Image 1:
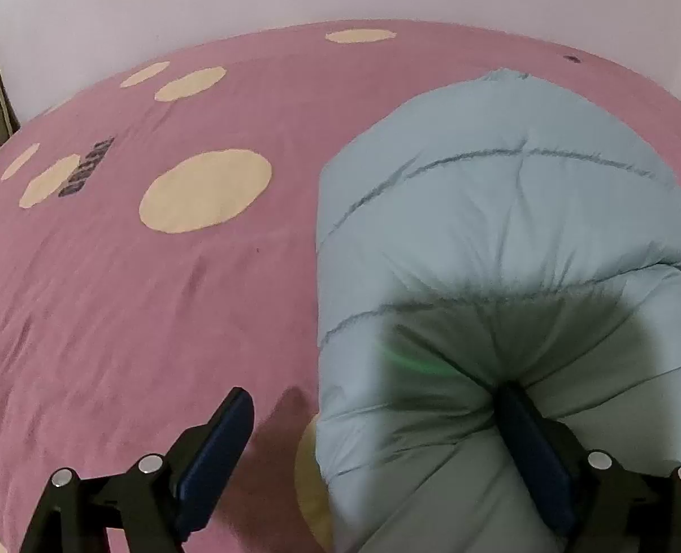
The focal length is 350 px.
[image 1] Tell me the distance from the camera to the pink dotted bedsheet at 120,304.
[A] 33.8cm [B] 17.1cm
B
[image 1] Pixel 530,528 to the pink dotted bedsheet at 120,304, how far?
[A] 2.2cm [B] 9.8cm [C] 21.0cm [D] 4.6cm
C
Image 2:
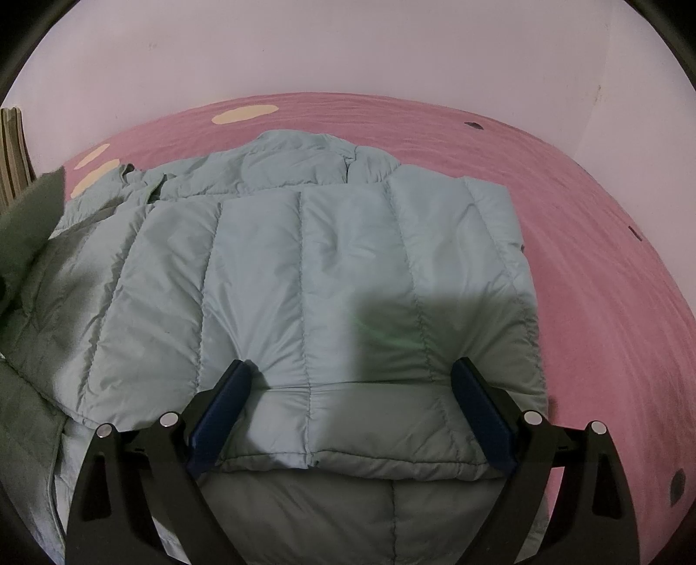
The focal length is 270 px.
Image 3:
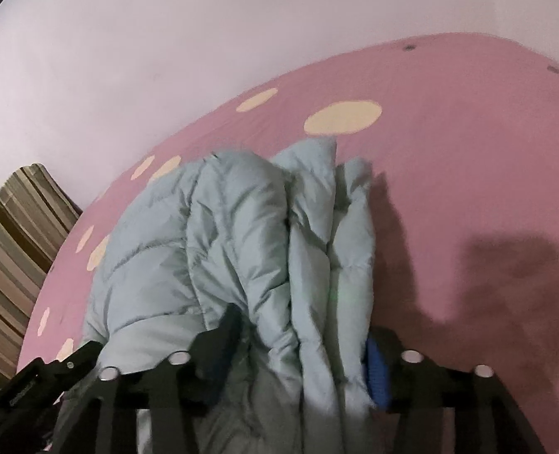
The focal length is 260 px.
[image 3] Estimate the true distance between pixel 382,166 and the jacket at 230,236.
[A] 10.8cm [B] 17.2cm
B
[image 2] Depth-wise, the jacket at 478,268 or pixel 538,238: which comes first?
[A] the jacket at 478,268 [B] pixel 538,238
A
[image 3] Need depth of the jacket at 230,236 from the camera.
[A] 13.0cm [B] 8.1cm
A
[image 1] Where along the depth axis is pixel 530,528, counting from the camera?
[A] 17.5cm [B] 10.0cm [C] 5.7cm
C
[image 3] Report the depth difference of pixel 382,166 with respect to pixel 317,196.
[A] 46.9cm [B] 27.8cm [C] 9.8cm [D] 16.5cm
C
